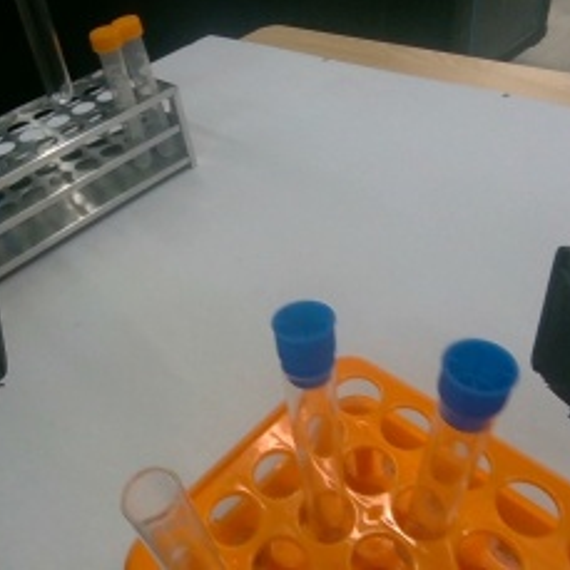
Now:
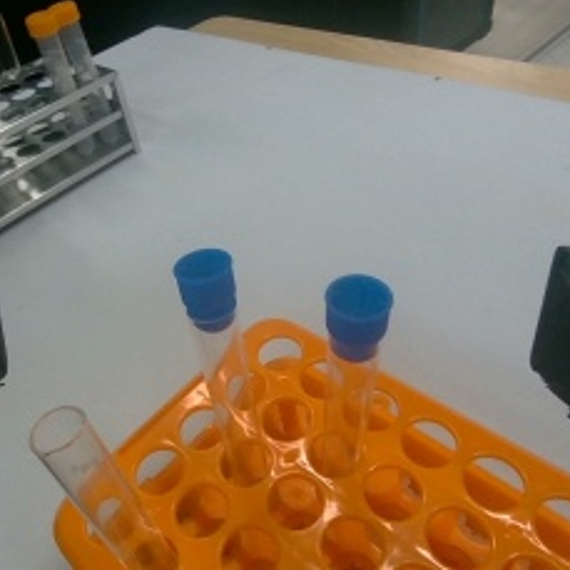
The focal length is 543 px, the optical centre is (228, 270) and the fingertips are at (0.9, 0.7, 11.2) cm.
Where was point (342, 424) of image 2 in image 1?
[431, 480]
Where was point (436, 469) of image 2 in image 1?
[538, 538]
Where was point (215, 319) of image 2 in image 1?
[311, 377]
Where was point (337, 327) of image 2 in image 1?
[453, 396]
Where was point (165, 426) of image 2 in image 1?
[238, 470]
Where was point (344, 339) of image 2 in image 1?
[461, 410]
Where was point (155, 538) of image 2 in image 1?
out of view
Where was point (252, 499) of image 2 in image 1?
[333, 556]
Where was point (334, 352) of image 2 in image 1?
[444, 418]
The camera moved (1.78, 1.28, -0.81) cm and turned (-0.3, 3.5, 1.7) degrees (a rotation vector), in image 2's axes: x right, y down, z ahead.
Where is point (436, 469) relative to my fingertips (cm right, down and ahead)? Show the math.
Same point in image 1: (538, 538)
Lens distortion: small
With the camera's turn undone = (538, 538) rotated by (0.3, -3.5, -1.7) degrees = (502, 517)
Parallax in x = 502 − 436 = 66 px
Pixels from centre = 502 − 228 = 274 px
Depth = (focal length × move right − pixels from centre × move ahead) / parallax = (543 × 1.78 − 274 × (-0.81)) / 66 = (966.54 − (-221.94)) / 66 = 1188.48 / 66 = 18.0 cm
Right of the camera = (x − centre x) × depth / focal length = (436 − 228) × 18.0 / 543 = 6.9 cm
Down from the camera = (y − centre y) × depth / focal length = (469 − 270) × 18.0 / 543 = 6.6 cm
From the fingertips = (right, down, depth) − fingertips = (6.9, 6.6, 18.0) − (0.9, 0.7, 11.2) = (6.0, 5.9, 6.8) cm
Is that point where the fingertips would close? no
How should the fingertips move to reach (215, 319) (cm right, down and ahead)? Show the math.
Same point in image 1: (311, 377)
Lens distortion: small
With the camera's turn undone = (311, 377) rotated by (0.3, -3.5, -1.7) degrees = (280, 371)
Parallax in x = 280 − 215 = 65 px
Pixels from centre = 280 − 228 = 52 px
Depth = (focal length × move right − pixels from centre × move ahead) / parallax = (543 × 1.78 − 52 × (-0.81)) / 65 = (966.54 − (-42.12)) / 65 = 1008.66 / 65 = 15.5 cm
Right of the camera = (x − centre x) × depth / focal length = (215 − 228) × 15.5 / 543 = -0.4 cm
Down from the camera = (y − centre y) × depth / focal length = (319 − 270) × 15.5 / 543 = 1.4 cm
From the fingertips = (right, down, depth) − fingertips = (-0.4, 1.4, 15.5) − (0.9, 0.7, 11.2) = (-1.3, 0.7, 4.3) cm
Is that point where the fingertips would close? no
